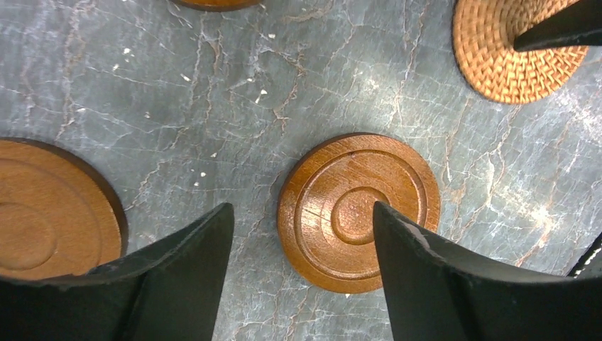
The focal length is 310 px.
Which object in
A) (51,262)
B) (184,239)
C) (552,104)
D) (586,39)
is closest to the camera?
(184,239)

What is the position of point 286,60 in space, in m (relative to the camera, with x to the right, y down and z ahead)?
(-0.011, -0.064, 0.177)

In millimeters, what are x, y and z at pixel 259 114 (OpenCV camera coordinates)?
(-27, -34, 182)

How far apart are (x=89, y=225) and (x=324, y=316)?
0.164 metres

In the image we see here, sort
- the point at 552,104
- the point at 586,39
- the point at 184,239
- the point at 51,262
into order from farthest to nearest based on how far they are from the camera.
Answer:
the point at 552,104 → the point at 51,262 → the point at 586,39 → the point at 184,239

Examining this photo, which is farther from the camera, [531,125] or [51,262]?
[531,125]

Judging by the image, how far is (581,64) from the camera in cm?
21.0

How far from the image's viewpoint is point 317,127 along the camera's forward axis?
0.190 meters

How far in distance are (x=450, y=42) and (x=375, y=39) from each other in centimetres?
4.9

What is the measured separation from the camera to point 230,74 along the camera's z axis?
6.86 inches

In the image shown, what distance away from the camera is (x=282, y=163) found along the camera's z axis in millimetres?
191

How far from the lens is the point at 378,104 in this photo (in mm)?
193

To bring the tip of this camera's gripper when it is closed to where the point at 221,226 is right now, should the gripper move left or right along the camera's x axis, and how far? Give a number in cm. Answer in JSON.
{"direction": "left", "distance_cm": 3.3}

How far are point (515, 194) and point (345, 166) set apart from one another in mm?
138

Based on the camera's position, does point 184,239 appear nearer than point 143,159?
Yes

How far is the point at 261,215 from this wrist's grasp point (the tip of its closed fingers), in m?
0.055

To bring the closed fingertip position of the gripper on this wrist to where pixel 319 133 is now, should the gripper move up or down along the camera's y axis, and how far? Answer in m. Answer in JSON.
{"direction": "up", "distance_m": 0.042}

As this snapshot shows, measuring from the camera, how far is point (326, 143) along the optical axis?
0.188 meters

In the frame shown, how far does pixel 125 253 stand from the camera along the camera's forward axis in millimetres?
185

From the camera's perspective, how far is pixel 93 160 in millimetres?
173

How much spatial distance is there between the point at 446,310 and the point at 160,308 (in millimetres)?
69

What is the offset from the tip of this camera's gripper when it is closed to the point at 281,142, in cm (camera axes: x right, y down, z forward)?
(-1.3, -3.6, 3.9)

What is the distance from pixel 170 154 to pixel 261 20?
9.2 cm

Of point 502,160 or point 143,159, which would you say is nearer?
point 143,159

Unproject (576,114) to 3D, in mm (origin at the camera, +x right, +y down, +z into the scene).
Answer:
(195, -41, 219)

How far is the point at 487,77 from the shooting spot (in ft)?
0.641

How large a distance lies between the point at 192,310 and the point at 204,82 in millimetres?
123
